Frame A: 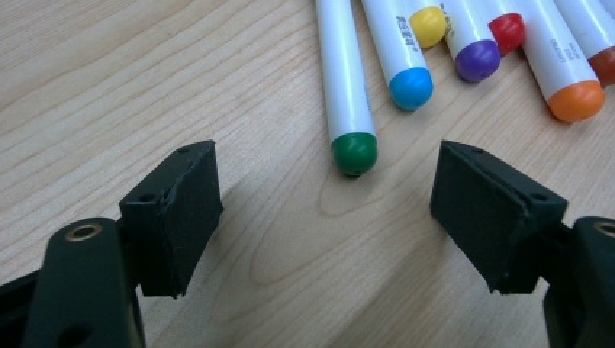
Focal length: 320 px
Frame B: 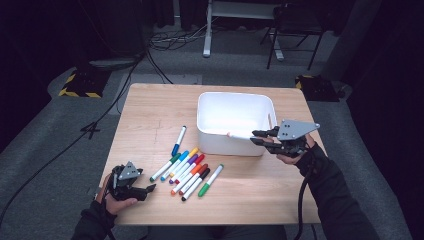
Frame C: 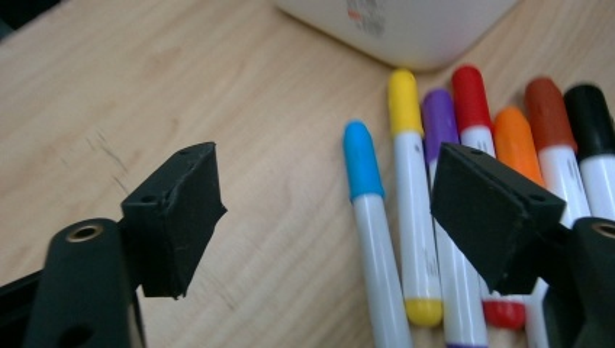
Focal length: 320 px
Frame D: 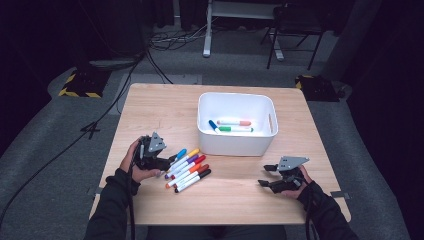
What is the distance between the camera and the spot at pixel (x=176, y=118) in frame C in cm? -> 21.9 cm
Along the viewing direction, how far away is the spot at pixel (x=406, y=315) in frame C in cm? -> 13.0 cm
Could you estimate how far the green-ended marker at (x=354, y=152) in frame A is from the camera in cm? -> 9.7 cm
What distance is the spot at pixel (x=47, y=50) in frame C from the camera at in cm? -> 29.0 cm
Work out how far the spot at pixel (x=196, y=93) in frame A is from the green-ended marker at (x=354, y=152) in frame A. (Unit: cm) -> 6.8 cm
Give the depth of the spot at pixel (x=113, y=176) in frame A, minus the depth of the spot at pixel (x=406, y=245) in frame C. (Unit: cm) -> -3.1 cm
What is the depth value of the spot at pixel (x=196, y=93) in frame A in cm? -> 12.2 cm
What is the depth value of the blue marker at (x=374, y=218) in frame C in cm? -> 14.4 cm
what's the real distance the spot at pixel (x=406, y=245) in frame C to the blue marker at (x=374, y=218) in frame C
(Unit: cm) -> 1.8 cm
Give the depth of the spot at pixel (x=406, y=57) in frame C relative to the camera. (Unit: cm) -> 18.4 cm
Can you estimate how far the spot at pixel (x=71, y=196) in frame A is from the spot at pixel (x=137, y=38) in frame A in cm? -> 7.2 cm
